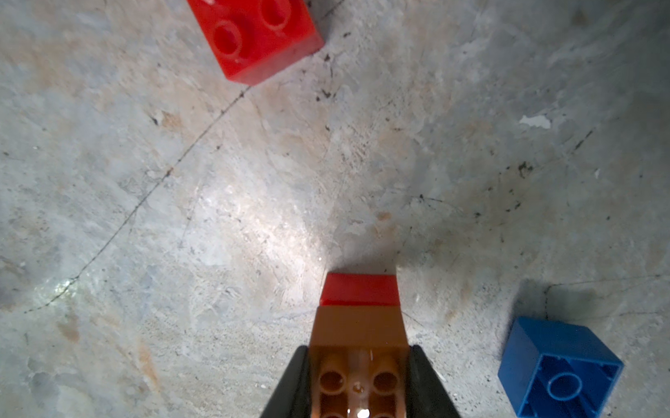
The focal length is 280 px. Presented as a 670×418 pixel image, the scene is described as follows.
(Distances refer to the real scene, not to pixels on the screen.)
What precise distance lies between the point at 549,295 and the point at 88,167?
20.5 centimetres

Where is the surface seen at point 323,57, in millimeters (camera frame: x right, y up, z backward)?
(-4, 51, -99)

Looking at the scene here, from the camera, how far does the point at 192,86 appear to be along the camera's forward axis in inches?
4.22

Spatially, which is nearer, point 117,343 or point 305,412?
point 305,412

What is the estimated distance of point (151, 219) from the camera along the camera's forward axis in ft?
0.411

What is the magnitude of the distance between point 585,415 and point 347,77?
15.9 centimetres

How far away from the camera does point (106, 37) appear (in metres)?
0.106

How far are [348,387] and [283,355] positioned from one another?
6.2 cm

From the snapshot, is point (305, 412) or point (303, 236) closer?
point (305, 412)

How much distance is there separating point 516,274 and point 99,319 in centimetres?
19.8

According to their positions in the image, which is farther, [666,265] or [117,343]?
[117,343]

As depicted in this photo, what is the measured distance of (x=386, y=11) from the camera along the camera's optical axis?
0.306 ft

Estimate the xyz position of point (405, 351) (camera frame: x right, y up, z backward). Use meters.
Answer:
(0.022, -0.041, -0.085)

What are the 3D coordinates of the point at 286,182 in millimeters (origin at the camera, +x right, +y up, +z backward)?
(-19, 10, -114)

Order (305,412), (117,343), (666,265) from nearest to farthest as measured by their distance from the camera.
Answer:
1. (305,412)
2. (666,265)
3. (117,343)

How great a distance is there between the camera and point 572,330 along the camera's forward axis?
0.368 ft

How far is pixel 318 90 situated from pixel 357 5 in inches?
1.15

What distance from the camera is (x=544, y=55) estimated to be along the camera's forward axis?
9.2cm

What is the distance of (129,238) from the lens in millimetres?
129

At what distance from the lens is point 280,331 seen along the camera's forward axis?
0.447 ft

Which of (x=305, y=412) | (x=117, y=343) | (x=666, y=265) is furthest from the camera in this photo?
(x=117, y=343)

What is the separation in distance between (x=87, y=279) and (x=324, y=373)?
127 mm

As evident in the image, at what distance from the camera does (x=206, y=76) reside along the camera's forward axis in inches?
4.16
